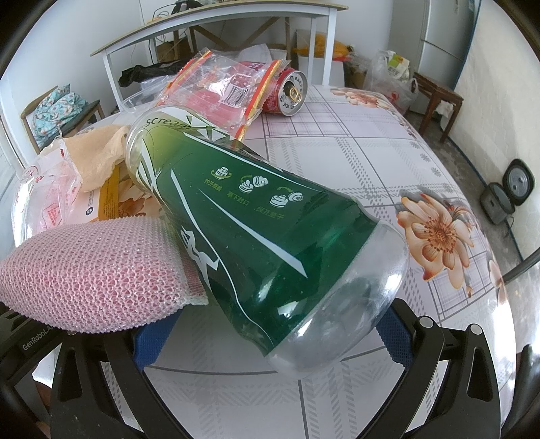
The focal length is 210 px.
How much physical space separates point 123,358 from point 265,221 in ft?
0.200

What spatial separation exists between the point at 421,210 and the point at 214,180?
0.556ft

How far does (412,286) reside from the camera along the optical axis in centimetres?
11.2

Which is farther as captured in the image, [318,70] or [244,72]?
[318,70]

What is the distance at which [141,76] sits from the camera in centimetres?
77.5

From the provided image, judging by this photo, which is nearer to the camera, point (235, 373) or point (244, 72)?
point (235, 373)

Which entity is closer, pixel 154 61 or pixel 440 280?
pixel 440 280

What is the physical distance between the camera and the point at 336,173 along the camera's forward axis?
0.172 m

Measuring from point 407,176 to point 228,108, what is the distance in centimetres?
19.2

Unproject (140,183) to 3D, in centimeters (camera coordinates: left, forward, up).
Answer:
(8.2, 10.9, 2.4)

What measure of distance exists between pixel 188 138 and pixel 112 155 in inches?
4.18

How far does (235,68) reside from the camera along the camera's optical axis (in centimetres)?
19.4

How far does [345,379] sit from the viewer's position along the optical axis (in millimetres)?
84

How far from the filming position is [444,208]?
149 millimetres

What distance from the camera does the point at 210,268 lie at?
66 millimetres

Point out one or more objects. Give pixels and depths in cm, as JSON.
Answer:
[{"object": "green bottle", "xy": [257, 230], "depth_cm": 5.6}, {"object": "red can", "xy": [287, 93], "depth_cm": 19.5}, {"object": "table", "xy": [354, 162], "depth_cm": 18.2}]

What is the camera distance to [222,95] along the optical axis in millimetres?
190

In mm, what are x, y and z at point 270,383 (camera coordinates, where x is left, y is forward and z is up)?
(1, 84, -82)
